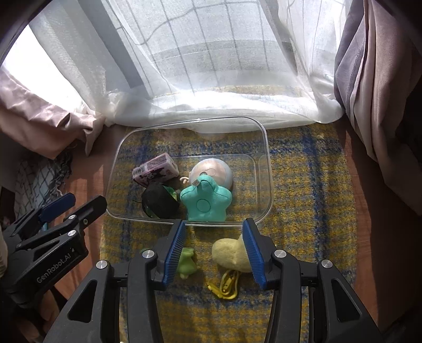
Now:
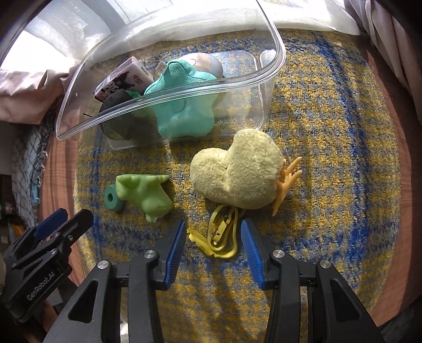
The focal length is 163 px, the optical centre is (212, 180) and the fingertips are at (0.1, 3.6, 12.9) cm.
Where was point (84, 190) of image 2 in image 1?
[113, 245]
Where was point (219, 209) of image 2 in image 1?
[227, 272]
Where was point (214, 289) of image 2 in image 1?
[220, 319]
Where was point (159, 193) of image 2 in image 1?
[190, 261]
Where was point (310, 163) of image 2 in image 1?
[284, 243]
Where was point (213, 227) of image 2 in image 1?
[223, 282]
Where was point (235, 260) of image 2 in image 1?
[235, 300]
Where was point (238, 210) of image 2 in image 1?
[238, 271]
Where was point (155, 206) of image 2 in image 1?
[188, 269]
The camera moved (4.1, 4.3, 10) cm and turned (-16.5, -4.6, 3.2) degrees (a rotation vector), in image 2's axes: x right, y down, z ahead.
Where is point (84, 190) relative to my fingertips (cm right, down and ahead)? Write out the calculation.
In image 1: (113, 245)
Lens distortion: too large to triangulate
Depth by eye ~ 21.0 cm
Right of the camera ~ -21.6 cm
Down from the camera ~ 1.7 cm
From the fingertips = (right, down, depth) - fingertips = (-21.6, 1.7, 21.0) - (0.1, 3.6, 12.9) = (-21.7, -1.9, 8.1) cm
If I closed now, would that point be between the fingertips? no
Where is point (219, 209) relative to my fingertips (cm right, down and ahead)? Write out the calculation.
In image 1: (227, 272)
Lens distortion: too large to triangulate
Depth by eye ~ 14.7 cm
Right of the camera = (x - centre x) * depth / focal length = (219 - 212) * 14.7 / 163 = 0.6 cm
Down from the camera = (y - centre y) * depth / focal length = (209 - 180) * 14.7 / 163 = 2.6 cm
From the fingertips = (right, down, depth) - fingertips = (0.6, 2.6, 14.7) - (0.1, 3.6, 12.9) = (0.5, -1.0, 1.8) cm
If I closed now, would that point be between the fingertips? no
